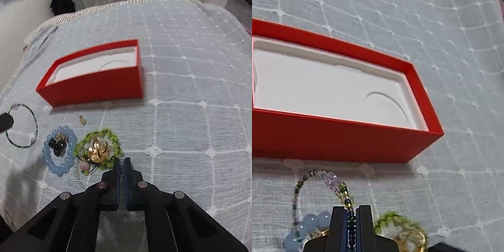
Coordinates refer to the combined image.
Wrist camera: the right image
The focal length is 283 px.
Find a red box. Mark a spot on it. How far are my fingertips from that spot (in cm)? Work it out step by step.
Where the fingertips would meet: at (355, 209), depth ≈ 13.1 cm
Red box: at (333, 139), depth ≈ 21.6 cm
Forward = object depth − fingertip depth = 21.6 − 13.1 = 8.5 cm
Right of the fingertips ≈ -1.7 cm
Down from the fingertips ≈ -3.2 cm
Straight-line distance = √(forward² + right² + down²) = √(8.5² + (-1.7)² + (-3.2)²) = 9.2 cm
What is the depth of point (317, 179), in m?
0.229
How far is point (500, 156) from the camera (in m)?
0.423
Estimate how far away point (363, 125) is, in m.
0.209
